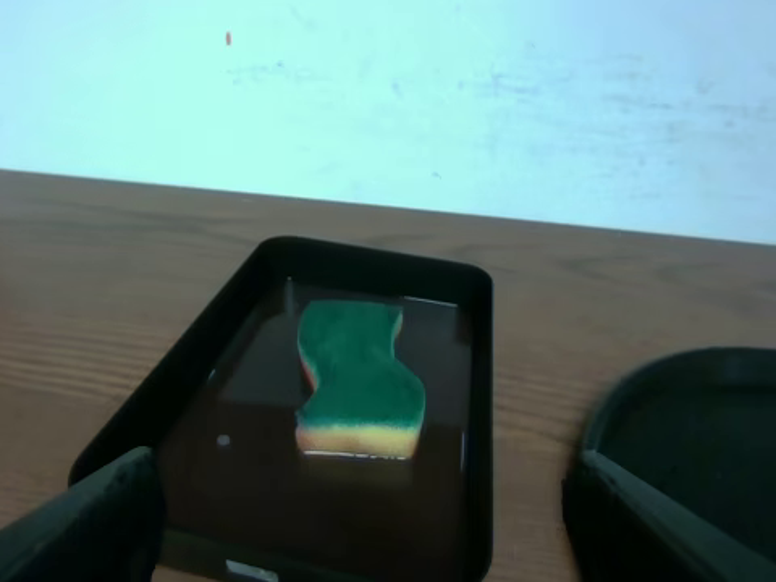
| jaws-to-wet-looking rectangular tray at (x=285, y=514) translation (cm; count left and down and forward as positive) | (+4, +15, +12) |
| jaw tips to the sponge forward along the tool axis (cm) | 16 |
